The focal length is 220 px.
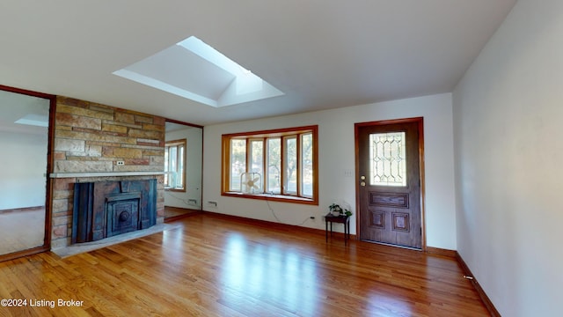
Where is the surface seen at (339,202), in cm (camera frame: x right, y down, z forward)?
(102, 79, 393)

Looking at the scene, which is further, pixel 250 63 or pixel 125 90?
pixel 125 90

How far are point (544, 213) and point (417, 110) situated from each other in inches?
97.2

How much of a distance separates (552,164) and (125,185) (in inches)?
201

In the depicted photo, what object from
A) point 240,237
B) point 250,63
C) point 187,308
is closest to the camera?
point 187,308

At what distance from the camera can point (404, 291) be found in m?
2.21

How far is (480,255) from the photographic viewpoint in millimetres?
2152

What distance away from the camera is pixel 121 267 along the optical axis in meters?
2.69

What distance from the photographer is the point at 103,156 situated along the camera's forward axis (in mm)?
3812

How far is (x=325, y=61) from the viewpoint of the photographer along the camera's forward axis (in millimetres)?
2242

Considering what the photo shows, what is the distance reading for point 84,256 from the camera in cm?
299

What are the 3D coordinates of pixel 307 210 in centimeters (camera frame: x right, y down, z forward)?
(50, 100, 424)

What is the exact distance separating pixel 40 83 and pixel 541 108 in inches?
190

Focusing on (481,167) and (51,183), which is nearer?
(481,167)

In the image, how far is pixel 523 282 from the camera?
143cm

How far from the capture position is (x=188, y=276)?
2.47 metres

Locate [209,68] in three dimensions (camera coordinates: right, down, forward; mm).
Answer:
(-1085, -1364, 3348)

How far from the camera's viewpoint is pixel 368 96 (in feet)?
11.0

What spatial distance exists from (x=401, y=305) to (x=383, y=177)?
2.02m

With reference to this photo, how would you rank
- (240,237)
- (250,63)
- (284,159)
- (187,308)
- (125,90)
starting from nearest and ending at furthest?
(187,308) < (250,63) < (125,90) < (240,237) < (284,159)

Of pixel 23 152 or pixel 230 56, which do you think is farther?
pixel 23 152

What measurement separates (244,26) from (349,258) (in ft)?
9.74

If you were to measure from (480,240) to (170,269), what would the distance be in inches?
132
